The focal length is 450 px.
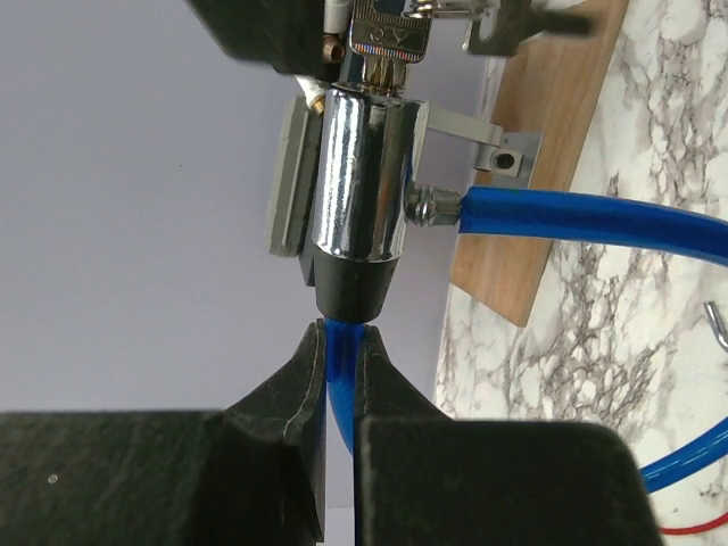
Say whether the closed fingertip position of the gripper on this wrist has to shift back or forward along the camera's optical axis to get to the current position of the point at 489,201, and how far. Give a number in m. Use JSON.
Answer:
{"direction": "back", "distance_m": 0.038}

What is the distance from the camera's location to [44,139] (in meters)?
0.628

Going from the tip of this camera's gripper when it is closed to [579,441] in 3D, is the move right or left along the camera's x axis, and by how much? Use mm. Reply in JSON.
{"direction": "right", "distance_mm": 22}

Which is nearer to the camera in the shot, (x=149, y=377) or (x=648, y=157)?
(x=648, y=157)

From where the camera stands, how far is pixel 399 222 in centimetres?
11.2

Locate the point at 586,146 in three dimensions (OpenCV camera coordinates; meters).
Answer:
(0.282, -0.170, 0.568)

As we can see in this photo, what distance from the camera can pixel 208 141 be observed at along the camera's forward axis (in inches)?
27.17

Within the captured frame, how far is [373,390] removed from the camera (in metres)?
0.088

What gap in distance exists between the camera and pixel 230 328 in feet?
2.411

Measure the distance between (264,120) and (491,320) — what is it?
0.483m

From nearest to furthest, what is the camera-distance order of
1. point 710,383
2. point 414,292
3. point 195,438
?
point 195,438 < point 710,383 < point 414,292

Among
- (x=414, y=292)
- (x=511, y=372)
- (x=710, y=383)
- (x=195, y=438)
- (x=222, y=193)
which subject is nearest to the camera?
(x=195, y=438)

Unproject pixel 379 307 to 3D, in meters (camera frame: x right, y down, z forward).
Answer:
(0.003, 0.008, 0.126)

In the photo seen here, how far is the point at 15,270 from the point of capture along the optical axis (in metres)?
0.641

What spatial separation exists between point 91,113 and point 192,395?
1.495 feet

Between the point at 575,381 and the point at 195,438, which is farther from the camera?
the point at 575,381

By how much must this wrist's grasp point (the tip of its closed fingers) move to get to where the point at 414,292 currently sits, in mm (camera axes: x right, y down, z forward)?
(96, 8, 690)

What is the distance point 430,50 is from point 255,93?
33.2cm

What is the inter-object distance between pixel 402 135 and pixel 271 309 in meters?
0.677

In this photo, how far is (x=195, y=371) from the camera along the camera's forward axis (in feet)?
2.385

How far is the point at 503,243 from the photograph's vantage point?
2.256 ft

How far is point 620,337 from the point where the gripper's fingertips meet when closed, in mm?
448

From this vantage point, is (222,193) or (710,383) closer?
(710,383)

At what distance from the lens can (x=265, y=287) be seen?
29.26 inches

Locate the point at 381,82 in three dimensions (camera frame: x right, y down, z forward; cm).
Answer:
(0.3, -4.5, 10.3)

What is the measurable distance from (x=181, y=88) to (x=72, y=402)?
511 millimetres

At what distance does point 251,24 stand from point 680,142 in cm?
51.4
